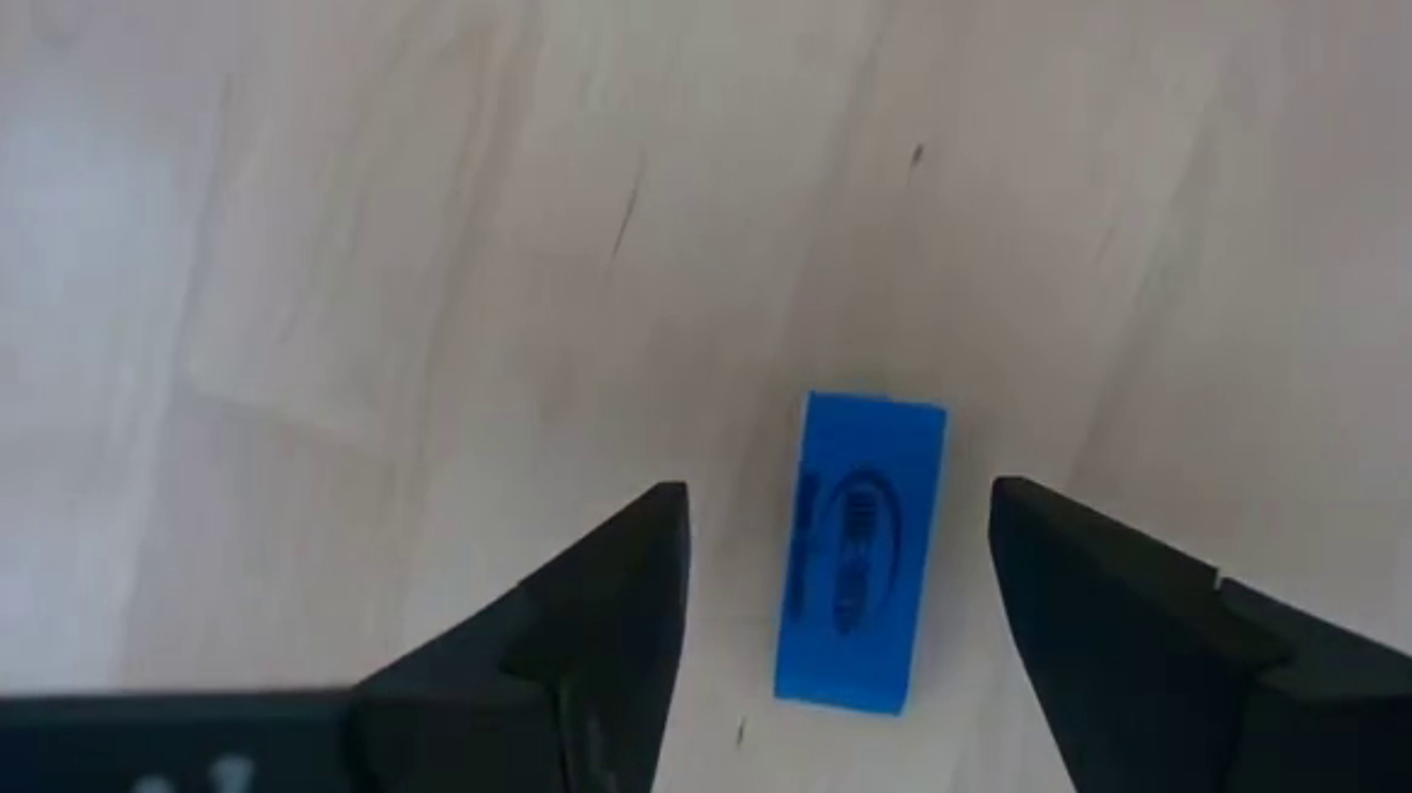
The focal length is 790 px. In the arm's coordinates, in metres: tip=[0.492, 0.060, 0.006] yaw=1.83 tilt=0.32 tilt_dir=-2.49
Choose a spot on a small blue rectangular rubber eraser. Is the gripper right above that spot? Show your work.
Small blue rectangular rubber eraser: pixel (869, 461)
Going straight down, the gripper lands at: (846, 521)
Gap right in the image ≈ 0.003 m
Gap up in the image ≈ 0.008 m
Image right, in the arm's axes = (cos(yaw), sin(yaw)) = (cos(1.83), sin(1.83)) = (-0.256, 0.967)
Image up, in the arm's axes = (-sin(yaw), cos(yaw)) = (-0.967, -0.256)
Move = gap right × image right + gap up × image up = 0.003 × (-0.256, 0.967) + 0.008 × (-0.967, -0.256) = (-0.009, 0.001) m
Goal = tip + move = (0.492, 0.060) + (-0.009, 0.001) = (0.483, 0.061) m
Length of the move = √((-0.009)² + 0.001²) = 0.009 m
Lined up (within 0.02 m)? 0.009 < 0.02, so yes
